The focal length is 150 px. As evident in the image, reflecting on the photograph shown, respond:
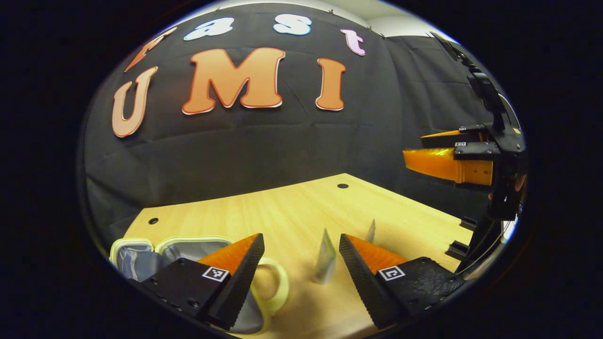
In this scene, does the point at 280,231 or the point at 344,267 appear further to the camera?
the point at 280,231

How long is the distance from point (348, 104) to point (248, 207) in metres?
0.695

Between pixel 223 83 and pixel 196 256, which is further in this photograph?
pixel 223 83

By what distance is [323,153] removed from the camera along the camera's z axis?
2.301ft

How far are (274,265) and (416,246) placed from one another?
0.358m

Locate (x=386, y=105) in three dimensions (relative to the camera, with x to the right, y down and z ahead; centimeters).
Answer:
(51.7, -46.5, 72.6)

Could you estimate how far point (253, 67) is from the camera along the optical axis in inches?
16.64

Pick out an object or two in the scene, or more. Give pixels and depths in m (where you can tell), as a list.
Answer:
- pale tube (325, 258)
- table (292, 207): 0.531 m

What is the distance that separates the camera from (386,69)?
0.605 m

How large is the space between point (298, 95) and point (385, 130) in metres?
0.579

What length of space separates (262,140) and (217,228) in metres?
0.402

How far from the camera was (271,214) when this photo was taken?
0.488m

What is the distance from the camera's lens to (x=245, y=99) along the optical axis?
0.471m

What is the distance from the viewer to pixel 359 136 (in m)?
0.739

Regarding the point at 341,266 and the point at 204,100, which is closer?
the point at 341,266

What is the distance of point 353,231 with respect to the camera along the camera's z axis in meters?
0.380

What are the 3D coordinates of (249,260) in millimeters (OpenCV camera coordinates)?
(-38, 73, 88)

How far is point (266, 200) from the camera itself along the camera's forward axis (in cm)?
58.2
